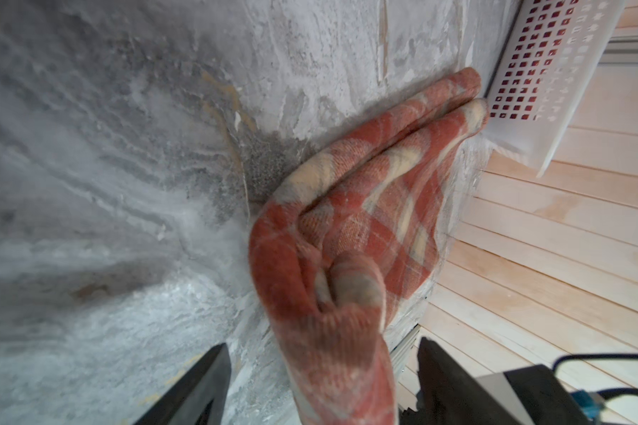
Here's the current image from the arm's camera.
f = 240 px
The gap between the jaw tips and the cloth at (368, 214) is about 0.108 m.
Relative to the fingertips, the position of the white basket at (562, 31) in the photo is higher.
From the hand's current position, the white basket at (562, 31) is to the right.
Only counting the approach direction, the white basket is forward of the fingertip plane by 0.293 m.
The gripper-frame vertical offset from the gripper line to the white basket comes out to 0.147 m up.
